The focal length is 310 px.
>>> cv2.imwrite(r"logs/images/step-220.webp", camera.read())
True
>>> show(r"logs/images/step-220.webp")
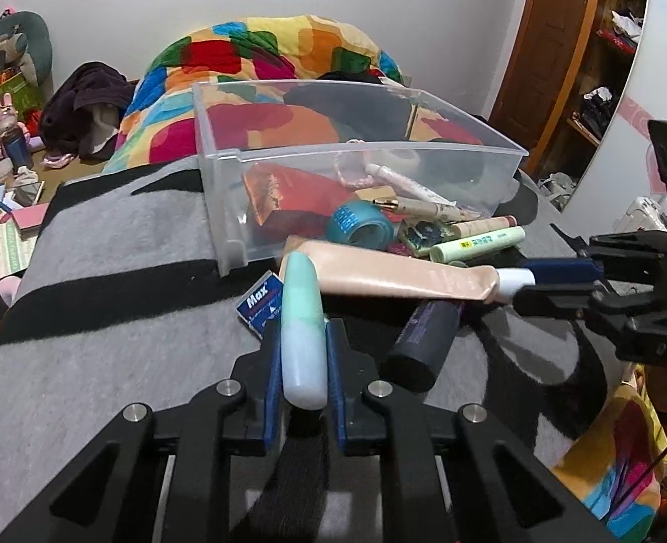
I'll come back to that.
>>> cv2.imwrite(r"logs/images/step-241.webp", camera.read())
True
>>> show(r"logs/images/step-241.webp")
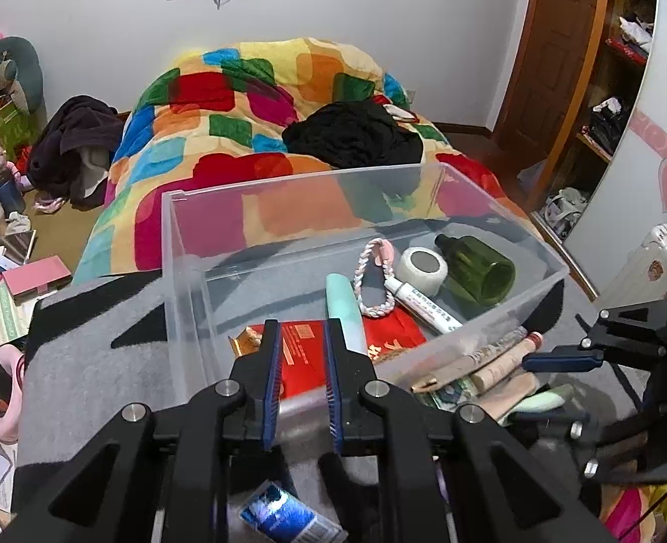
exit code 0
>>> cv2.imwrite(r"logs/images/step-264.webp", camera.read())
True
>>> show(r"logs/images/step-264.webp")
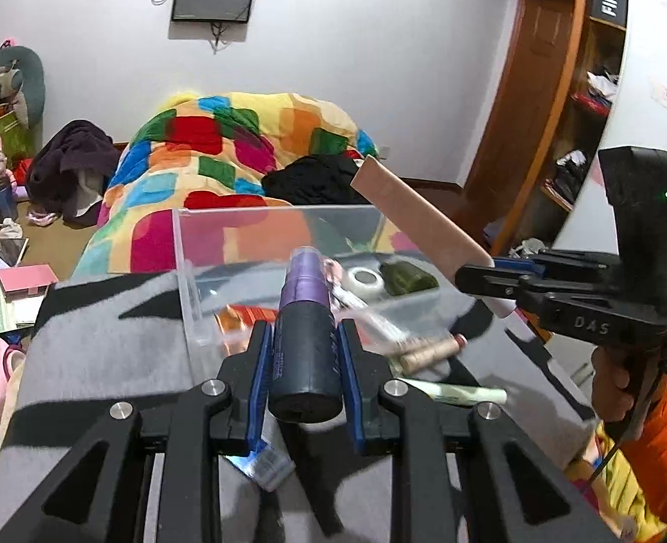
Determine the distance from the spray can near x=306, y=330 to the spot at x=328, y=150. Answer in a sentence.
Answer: I get 0.915 m.
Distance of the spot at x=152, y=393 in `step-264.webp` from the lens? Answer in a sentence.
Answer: That's 0.184 m.
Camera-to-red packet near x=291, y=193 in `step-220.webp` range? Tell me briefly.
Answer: About 0.155 m from the camera.
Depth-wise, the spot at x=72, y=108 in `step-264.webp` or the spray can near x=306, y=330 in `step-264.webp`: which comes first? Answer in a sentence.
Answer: The nearer one is the spray can near x=306, y=330 in `step-264.webp`.
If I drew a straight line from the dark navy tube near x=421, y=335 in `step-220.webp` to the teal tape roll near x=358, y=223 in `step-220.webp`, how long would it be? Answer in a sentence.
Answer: It comes to 0.073 m.
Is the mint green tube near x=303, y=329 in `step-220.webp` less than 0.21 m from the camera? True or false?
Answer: true
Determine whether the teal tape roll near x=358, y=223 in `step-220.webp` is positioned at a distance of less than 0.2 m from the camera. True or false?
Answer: true
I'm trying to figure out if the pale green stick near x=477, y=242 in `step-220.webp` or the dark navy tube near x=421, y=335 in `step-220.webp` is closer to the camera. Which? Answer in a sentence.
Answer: The dark navy tube is in front.
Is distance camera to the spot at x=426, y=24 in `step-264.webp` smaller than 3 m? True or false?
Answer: true
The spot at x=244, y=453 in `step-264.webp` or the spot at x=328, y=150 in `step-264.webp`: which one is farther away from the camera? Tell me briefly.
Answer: Looks like the spot at x=328, y=150 in `step-264.webp`.
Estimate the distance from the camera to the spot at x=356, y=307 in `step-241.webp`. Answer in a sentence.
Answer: The camera is 0.204 m from the spot at x=356, y=307 in `step-241.webp`.
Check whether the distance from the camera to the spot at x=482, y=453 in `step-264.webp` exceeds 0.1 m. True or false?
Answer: false
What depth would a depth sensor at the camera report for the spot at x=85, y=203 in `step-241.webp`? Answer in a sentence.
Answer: It's about 0.619 m away.
